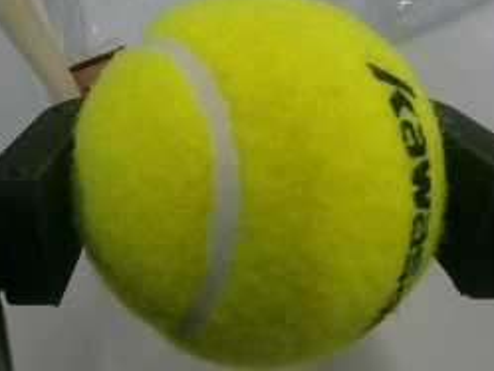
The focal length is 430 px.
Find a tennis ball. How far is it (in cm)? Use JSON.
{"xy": [258, 147], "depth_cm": 4.9}
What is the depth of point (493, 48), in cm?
17.7
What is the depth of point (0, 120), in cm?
18.4
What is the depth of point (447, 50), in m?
0.179
